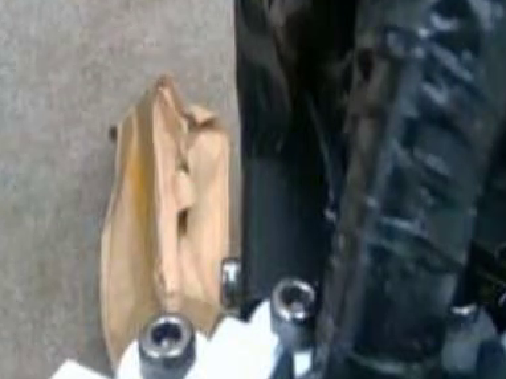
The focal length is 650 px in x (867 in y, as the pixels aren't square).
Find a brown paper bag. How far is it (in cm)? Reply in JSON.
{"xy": [166, 227], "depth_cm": 45.5}
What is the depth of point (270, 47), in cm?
12.3
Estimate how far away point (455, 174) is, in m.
0.08
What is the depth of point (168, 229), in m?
0.46
